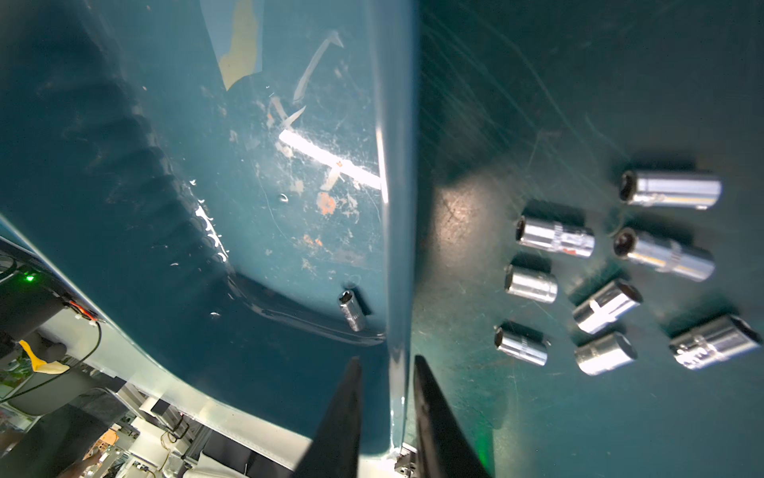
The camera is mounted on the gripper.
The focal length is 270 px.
Input: What's the camera depth reading for the chrome socket @ column 664, row 254?
Output: It's roughly 9.6 centimeters from the lens.
Input: how much do i slide the jaws over and up or down so they're lined up on the chrome socket @ column 664, row 254
Output: Roughly 10.2 centimeters right and 3.8 centimeters up.
